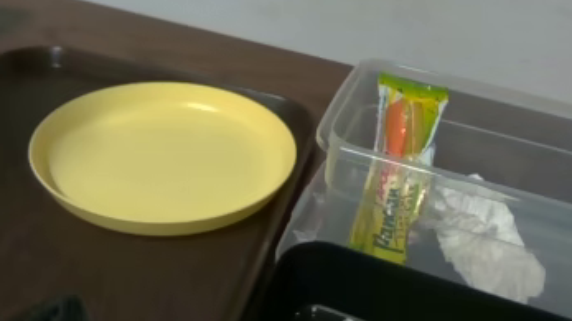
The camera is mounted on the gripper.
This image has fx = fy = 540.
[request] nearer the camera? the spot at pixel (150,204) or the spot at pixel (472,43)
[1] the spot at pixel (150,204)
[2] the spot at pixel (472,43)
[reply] [1]
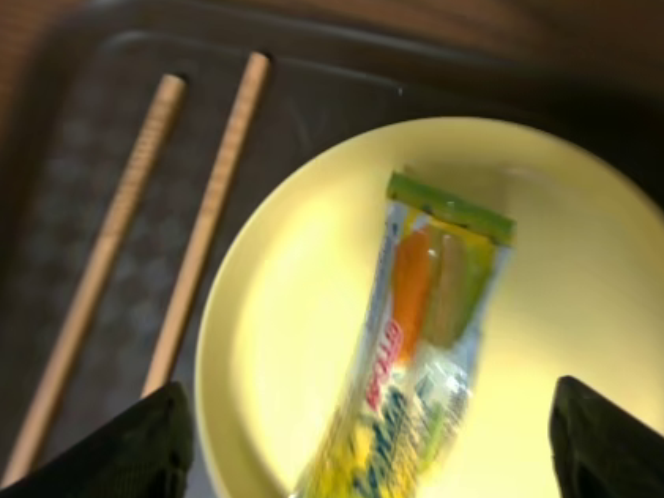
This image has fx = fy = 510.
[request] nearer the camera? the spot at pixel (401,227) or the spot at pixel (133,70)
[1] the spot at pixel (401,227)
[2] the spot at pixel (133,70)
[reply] [1]
